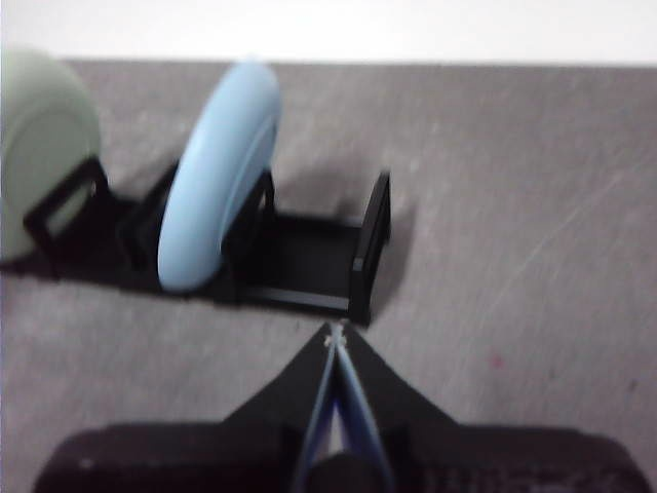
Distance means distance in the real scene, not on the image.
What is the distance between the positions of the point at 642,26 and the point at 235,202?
63.9 cm

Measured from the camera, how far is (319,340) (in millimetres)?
115

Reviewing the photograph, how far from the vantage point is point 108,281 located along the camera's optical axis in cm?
43.5

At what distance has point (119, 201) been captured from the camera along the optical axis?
514 mm

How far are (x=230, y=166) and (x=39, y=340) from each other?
25.2 centimetres

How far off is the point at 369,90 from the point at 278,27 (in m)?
0.207

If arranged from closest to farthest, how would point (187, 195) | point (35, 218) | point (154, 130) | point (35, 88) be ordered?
point (187, 195), point (35, 88), point (35, 218), point (154, 130)

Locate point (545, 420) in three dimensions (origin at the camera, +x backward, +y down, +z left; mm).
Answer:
(-317, 120, -142)

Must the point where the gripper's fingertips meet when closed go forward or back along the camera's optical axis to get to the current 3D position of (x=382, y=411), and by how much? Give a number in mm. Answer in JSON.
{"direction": "back", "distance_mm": 51}

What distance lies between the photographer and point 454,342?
366 mm

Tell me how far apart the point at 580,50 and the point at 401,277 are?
507 millimetres

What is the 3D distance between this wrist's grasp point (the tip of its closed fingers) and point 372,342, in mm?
247

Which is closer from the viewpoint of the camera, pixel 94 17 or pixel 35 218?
pixel 35 218

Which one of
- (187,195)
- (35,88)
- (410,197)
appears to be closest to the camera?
(187,195)

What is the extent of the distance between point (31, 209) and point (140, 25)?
0.535 m

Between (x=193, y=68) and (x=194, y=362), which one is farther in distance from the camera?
(x=193, y=68)

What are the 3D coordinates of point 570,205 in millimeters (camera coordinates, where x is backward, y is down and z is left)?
(-465, -39, -234)

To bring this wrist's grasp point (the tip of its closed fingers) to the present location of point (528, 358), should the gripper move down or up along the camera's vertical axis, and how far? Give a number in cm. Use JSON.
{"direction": "down", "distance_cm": 6.0}

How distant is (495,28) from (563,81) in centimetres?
12.9

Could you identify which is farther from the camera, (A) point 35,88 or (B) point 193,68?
(B) point 193,68

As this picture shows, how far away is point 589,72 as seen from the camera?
26.07 inches

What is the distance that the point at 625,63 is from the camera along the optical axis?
675mm

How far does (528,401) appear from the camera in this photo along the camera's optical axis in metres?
0.327

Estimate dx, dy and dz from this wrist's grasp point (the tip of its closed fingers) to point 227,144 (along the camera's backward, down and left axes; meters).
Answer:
(-0.160, -0.090, 0.069)

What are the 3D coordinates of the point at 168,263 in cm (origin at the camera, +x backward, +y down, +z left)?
(-31.6, 1.3, 11.4)

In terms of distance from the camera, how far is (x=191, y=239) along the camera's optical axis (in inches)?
12.26

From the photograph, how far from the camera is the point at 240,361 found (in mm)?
371
